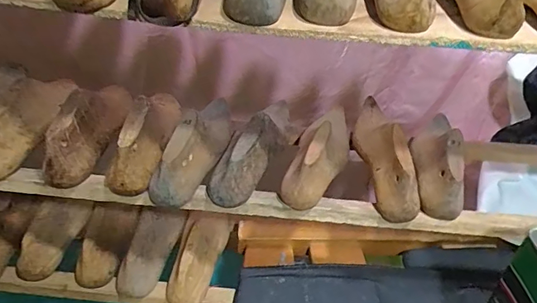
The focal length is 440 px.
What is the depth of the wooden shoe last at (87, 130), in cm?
58.3
